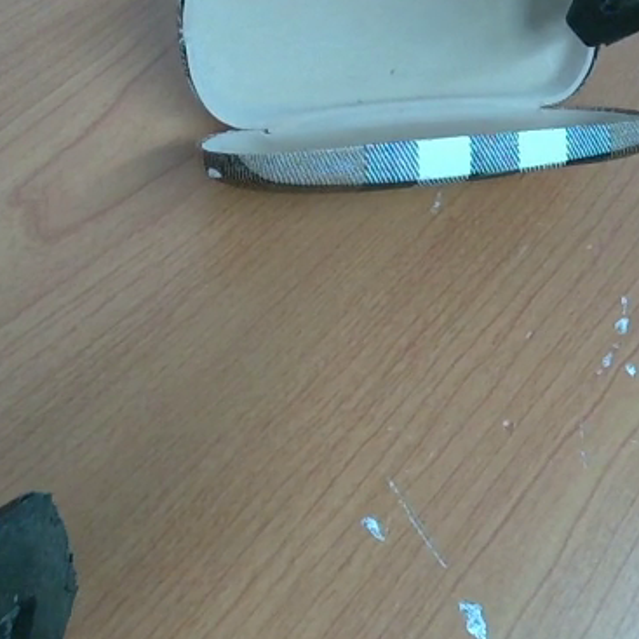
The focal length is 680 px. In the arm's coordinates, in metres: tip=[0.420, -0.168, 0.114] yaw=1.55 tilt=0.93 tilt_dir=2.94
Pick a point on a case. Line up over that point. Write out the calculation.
Case: at (363, 65)
Spot straight below the gripper: (300, 584)
Offset right in the image ~ 0.010 m
Offset up in the image ~ 0.172 m
Image right, in the arm's axes = (cos(yaw), sin(yaw)) = (cos(1.55), sin(1.55)) = (0.021, 1.000)
Image up, in the arm's axes = (-sin(yaw), cos(yaw)) = (-1.000, 0.021)
Move = offset right * image right + offset up * image up = 0.010 * (0.021, 1.000) + 0.172 * (-1.000, 0.021) = (-0.172, 0.014) m
Target = tip + move = (0.420, -0.168) + (-0.172, 0.014) = (0.248, -0.154) m
Length of the move = sqrt((-0.172)**2 + 0.014**2) = 0.173 m
Lined up to begin with (within 0.02 m)? 0.173 >= 0.02, so no
